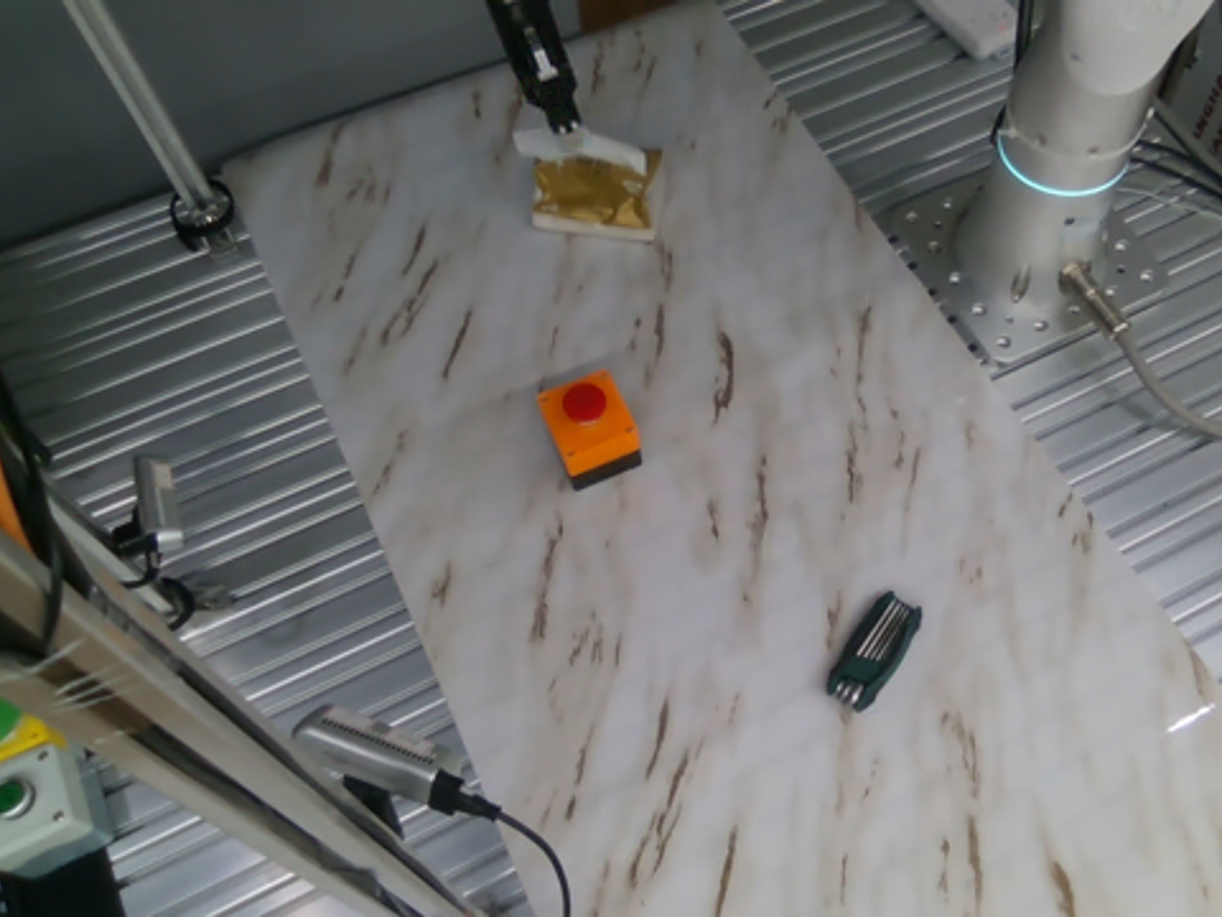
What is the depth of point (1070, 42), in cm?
94.2
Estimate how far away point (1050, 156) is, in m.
1.057
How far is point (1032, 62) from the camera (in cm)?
101.1
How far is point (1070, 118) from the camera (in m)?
1.013
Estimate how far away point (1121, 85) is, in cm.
97.7
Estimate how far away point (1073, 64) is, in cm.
96.4
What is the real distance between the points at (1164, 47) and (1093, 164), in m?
0.135
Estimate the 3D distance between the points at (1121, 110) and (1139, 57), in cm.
6.3
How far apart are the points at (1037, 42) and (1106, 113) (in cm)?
8.4
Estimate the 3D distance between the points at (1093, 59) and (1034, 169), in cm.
14.2
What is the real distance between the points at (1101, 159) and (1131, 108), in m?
0.058
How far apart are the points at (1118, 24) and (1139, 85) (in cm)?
8.4
